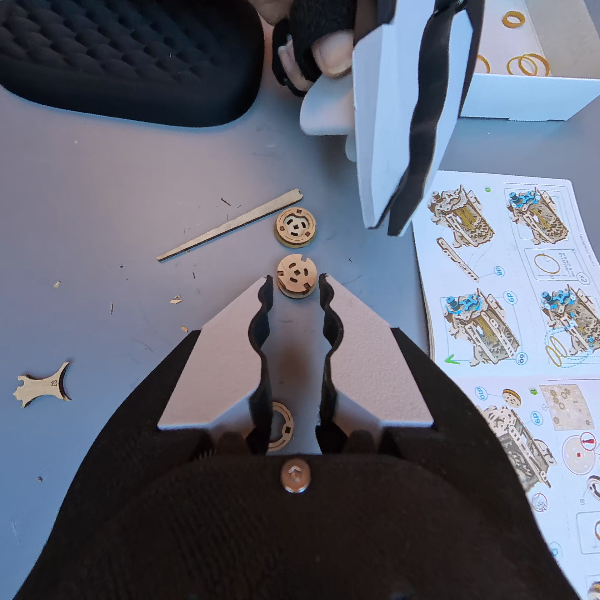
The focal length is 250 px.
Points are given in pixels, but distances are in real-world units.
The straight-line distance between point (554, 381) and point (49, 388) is 11.9 inches.
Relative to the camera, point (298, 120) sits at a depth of 7.6 inches.
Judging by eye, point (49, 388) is 5.3 inches from the camera.
